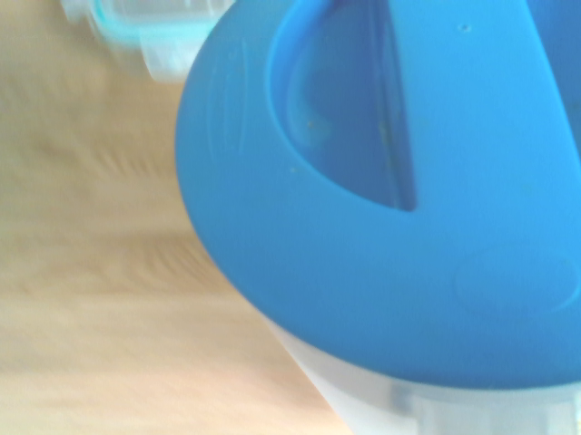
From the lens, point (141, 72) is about 519 mm away.
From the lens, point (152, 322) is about 390 mm away.
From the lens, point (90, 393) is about 368 mm away.
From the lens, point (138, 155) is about 474 mm away.
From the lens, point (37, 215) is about 441 mm away.
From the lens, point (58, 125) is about 483 mm away.
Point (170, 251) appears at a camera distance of 423 mm.
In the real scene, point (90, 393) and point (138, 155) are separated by 200 mm, point to point.
